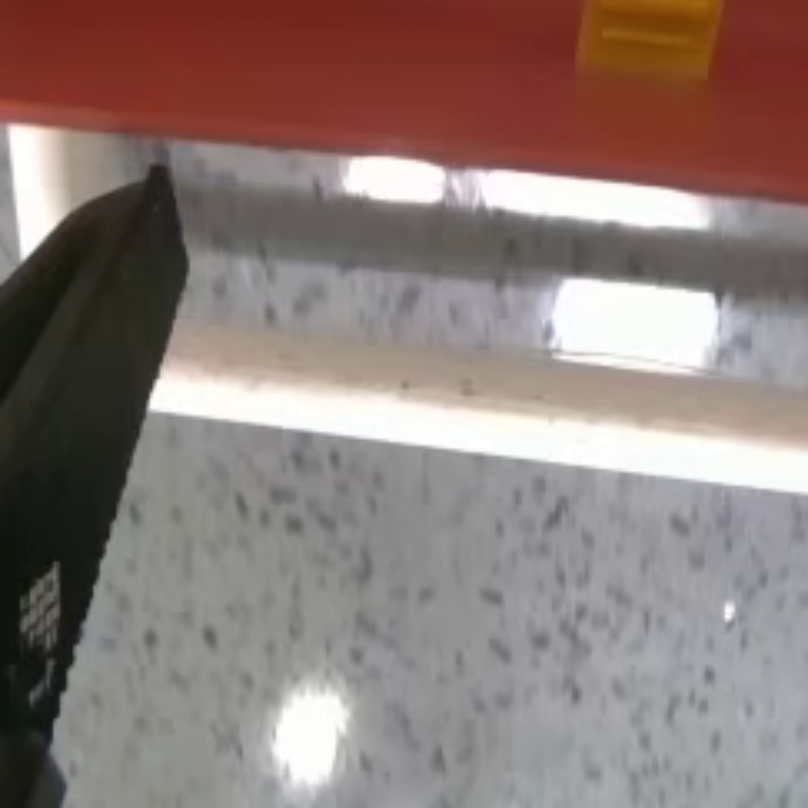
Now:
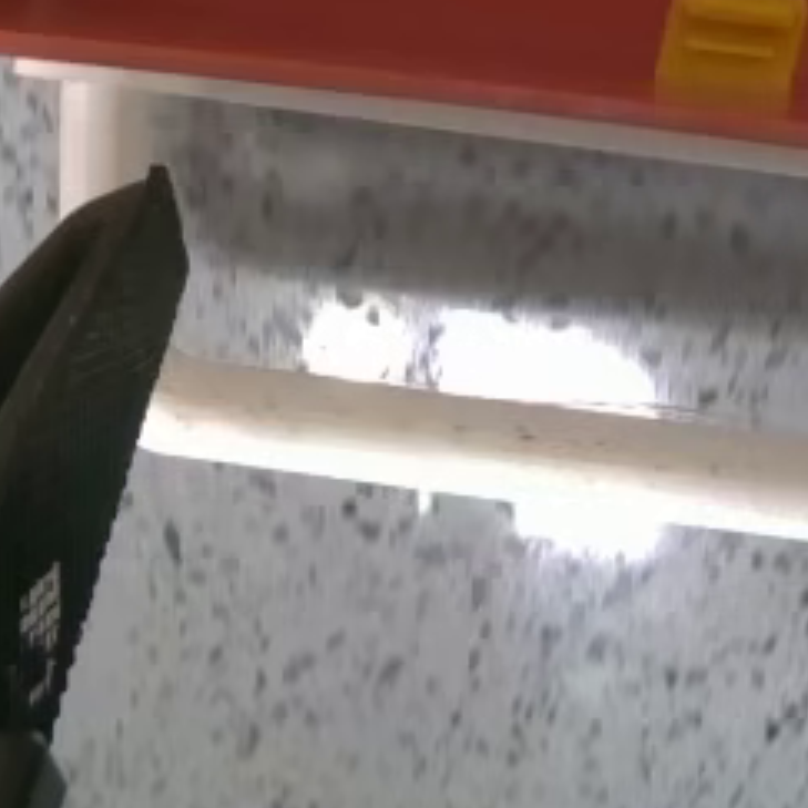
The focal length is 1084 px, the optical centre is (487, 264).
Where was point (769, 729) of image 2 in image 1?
out of view
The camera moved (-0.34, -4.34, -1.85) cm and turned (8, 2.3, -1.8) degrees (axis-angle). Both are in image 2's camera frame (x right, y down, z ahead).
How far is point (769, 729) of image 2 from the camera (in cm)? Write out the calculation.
In image 1: out of view, so can't triangulate
Depth ~ 19.5 cm
